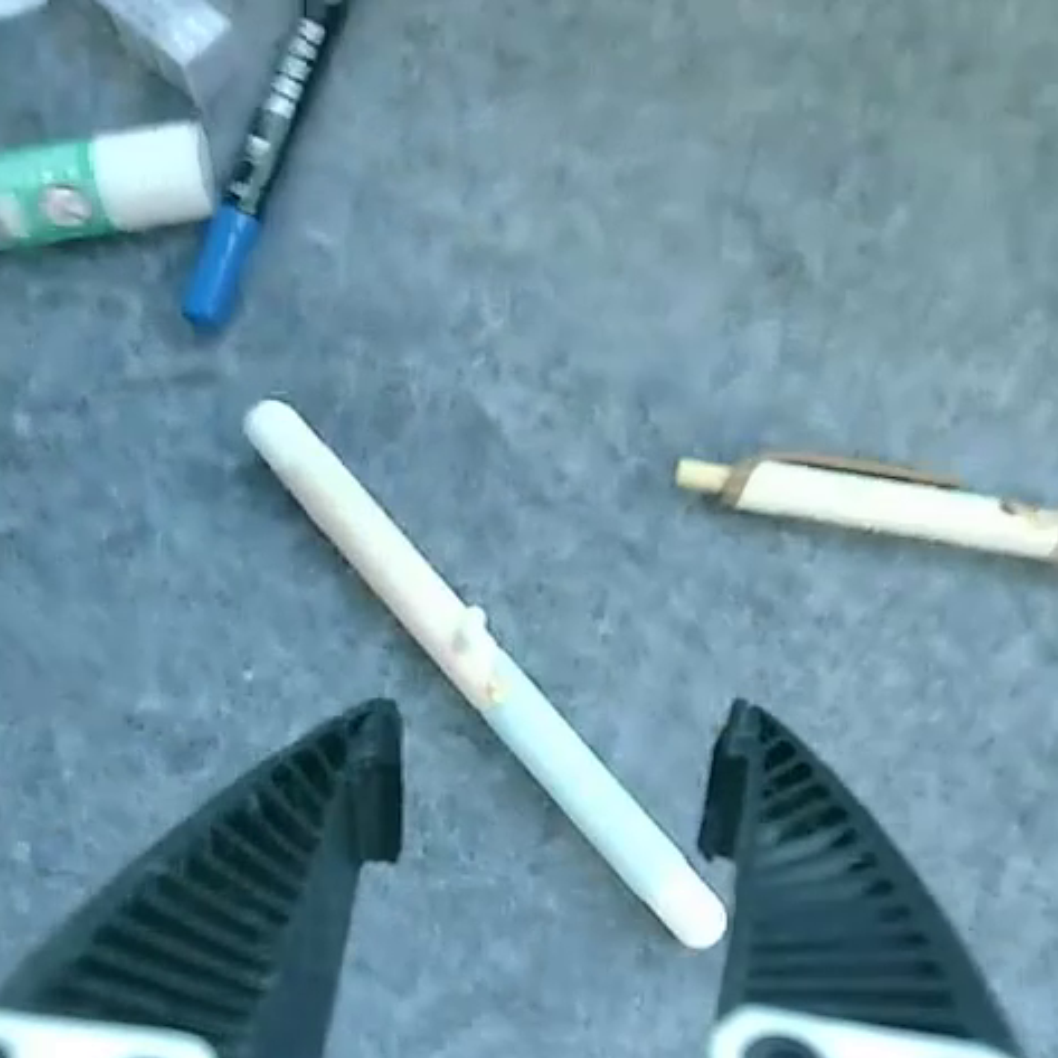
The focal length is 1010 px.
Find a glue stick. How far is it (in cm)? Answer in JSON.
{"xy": [14, 200], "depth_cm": 20.9}
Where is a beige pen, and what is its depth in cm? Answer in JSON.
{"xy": [931, 511], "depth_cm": 21.0}
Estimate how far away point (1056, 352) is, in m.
0.224
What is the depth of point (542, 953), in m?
0.201
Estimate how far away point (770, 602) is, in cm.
21.2
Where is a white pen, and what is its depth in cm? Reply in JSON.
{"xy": [473, 658], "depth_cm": 20.3}
